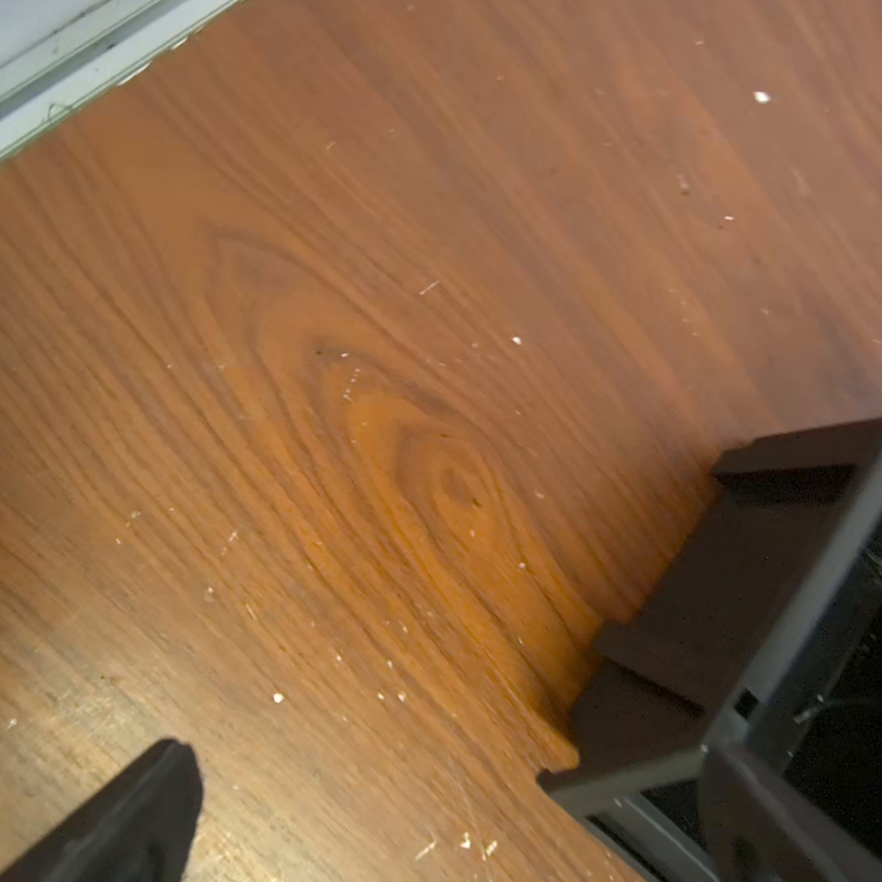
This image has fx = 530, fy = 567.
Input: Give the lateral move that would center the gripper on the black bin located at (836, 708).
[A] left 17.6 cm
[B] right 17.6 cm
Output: [B] right 17.6 cm
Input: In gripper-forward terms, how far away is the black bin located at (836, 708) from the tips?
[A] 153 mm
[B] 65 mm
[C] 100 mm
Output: [C] 100 mm
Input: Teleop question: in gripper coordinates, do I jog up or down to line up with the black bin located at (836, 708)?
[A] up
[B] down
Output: [B] down
